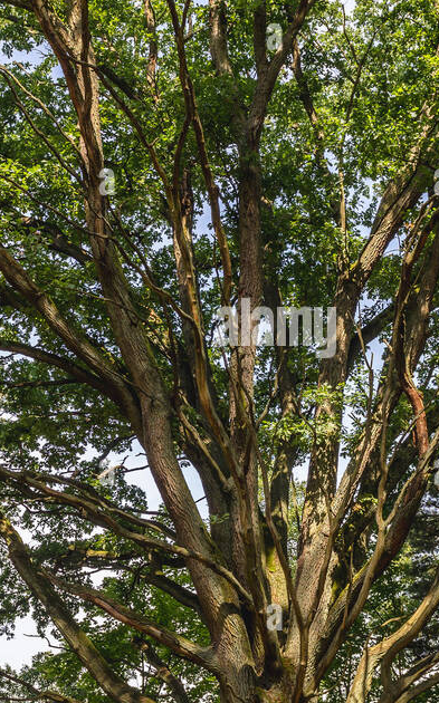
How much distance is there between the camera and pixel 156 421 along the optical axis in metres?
9.17

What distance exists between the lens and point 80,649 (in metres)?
9.28

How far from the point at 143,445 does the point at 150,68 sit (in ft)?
17.5

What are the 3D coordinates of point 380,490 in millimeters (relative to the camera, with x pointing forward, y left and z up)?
(8053, -1595, -1379)

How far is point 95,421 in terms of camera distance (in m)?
11.8

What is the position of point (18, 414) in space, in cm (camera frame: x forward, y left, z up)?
(1224, 291, -93)

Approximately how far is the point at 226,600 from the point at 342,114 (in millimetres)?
5897

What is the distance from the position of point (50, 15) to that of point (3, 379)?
578cm

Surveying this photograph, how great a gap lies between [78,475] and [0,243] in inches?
194

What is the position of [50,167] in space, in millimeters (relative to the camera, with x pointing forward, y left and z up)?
(10127, 1999, 2186)

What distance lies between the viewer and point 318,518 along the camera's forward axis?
9466mm

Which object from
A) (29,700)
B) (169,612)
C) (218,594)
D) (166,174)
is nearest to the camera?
(166,174)

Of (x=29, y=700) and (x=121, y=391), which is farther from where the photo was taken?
(x=29, y=700)

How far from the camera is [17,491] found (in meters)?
11.3

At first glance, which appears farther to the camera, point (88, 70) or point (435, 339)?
point (435, 339)

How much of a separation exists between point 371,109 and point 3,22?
4897mm

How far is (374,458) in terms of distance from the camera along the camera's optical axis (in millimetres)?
9955

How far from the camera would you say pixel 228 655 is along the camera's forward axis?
29.0 ft

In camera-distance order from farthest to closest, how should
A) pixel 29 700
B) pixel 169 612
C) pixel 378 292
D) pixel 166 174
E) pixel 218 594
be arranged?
pixel 169 612 > pixel 29 700 > pixel 378 292 > pixel 218 594 > pixel 166 174

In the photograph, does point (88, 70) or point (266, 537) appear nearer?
point (88, 70)

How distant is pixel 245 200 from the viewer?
10.3 metres

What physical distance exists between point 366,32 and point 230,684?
8.35 m

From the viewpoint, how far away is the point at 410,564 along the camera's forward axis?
17695mm
